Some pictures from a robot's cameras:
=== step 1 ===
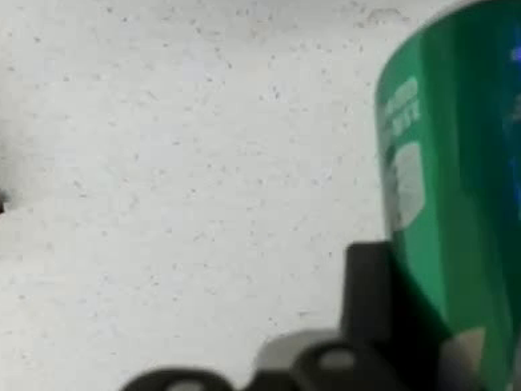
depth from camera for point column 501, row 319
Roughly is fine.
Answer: 13 cm.
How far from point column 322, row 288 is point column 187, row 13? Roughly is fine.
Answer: 23 cm.
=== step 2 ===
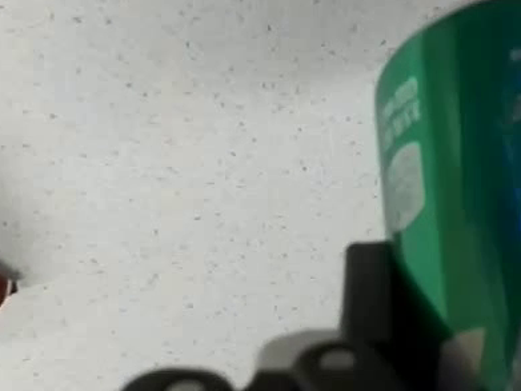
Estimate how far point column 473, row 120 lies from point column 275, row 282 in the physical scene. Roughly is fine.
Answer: 39 cm.
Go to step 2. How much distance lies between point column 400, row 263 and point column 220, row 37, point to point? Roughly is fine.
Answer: 28 cm.
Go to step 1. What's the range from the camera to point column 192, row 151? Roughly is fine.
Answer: 52 cm.
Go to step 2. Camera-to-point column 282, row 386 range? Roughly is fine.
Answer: 12 cm.
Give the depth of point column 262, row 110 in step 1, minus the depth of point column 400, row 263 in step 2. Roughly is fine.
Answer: 35 cm.
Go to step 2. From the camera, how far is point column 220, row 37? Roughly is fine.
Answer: 42 cm.
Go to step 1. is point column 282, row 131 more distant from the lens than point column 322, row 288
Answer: Nope.
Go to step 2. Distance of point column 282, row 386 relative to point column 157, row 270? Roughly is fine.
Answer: 39 cm.
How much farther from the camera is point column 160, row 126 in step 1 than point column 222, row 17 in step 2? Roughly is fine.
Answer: 9 cm.
